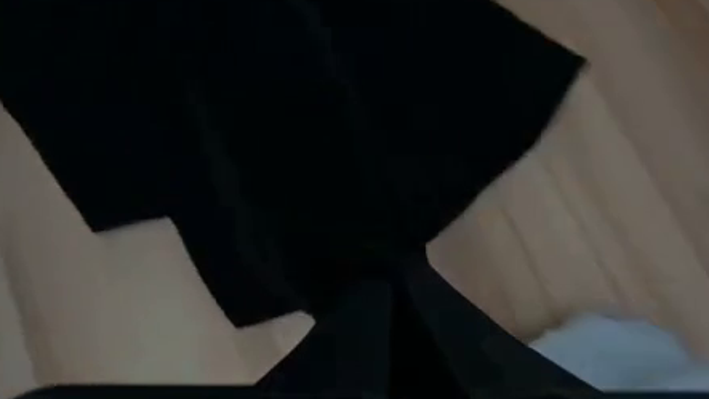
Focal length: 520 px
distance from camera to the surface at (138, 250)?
31.3 cm
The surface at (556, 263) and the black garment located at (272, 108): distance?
19.8 cm
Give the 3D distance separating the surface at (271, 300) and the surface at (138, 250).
8.8 cm
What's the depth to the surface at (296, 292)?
30.6 cm
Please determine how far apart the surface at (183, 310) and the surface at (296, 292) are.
6.9 cm
